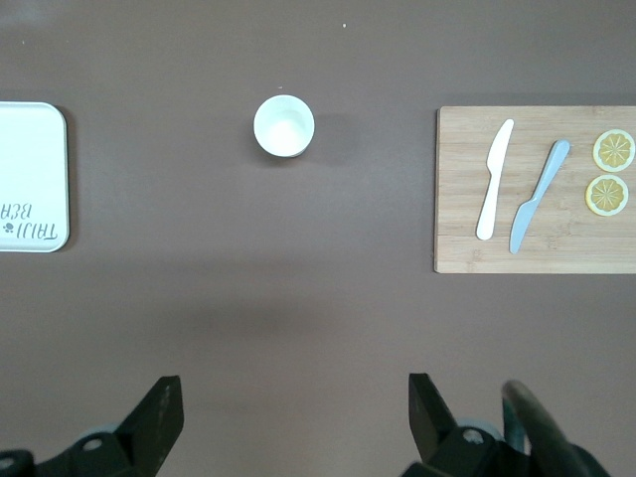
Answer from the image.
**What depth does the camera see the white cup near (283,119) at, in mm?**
525 mm

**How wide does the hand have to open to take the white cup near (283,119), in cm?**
8.0 cm

